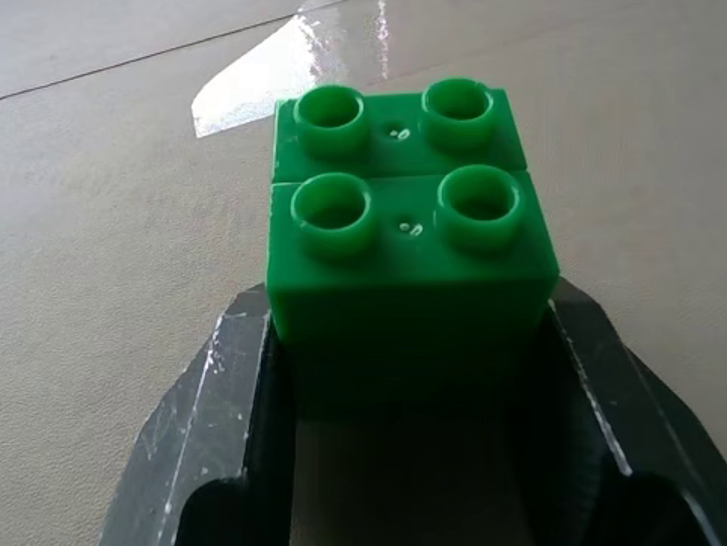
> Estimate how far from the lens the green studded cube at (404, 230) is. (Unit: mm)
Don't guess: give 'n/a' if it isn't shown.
Around 72mm.
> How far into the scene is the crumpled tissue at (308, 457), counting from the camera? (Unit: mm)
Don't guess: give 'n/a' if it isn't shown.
n/a
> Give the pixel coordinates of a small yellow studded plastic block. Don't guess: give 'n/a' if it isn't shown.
n/a
